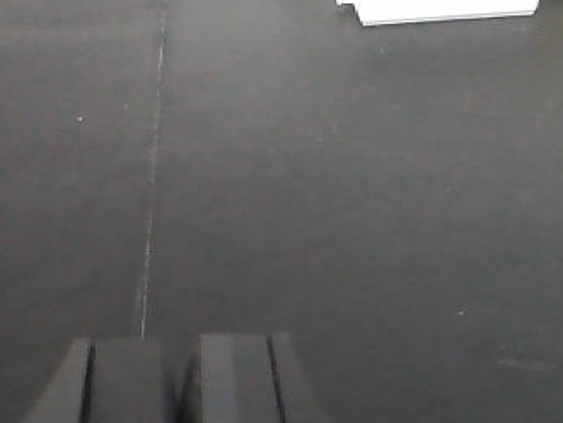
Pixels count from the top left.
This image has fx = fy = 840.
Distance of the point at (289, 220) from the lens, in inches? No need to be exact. It's about 17 in away.
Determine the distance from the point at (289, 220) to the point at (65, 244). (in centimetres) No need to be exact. That's roughly 11 cm.
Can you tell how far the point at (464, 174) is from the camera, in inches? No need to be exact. Depth: 18 in.
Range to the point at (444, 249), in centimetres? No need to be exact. I'd estimate 41 cm.
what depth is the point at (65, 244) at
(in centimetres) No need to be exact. The point at (65, 244) sits about 41 cm away.
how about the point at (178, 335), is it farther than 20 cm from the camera yes
